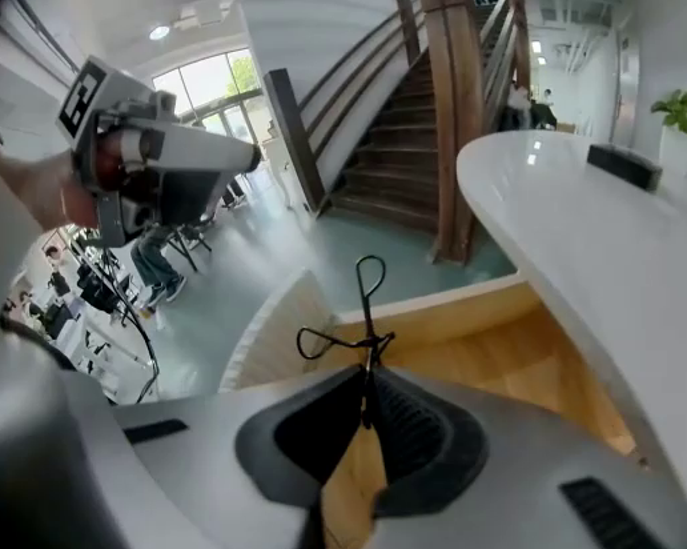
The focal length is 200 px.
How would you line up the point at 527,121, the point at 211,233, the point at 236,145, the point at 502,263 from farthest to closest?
the point at 211,233
the point at 527,121
the point at 502,263
the point at 236,145

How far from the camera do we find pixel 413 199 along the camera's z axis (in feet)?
4.462

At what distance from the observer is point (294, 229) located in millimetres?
1769

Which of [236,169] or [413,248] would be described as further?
[413,248]

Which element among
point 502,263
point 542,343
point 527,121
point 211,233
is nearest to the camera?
point 542,343

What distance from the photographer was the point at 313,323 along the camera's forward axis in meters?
0.204

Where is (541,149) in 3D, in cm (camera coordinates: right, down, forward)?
(20.0, -13.0, 12.7)

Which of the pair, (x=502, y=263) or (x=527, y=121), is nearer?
(x=502, y=263)

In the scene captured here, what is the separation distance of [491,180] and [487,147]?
0.109m

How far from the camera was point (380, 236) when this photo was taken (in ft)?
4.508

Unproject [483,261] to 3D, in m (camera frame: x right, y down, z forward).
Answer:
(0.792, -0.068, 0.972)

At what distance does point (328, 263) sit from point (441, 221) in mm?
762

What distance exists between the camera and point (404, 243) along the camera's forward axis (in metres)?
1.265

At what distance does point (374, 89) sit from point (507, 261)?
212.0 cm

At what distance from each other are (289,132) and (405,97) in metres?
1.248

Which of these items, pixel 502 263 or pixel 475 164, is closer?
pixel 475 164

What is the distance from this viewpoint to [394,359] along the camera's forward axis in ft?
0.872

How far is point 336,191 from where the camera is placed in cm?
178.9

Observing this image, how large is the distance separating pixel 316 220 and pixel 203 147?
1715mm

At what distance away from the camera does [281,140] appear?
150.4cm

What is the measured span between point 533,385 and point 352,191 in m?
1.770

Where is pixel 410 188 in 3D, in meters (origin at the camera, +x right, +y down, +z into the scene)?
(0.481, -0.632, 1.341)

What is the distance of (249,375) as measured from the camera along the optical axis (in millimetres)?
132
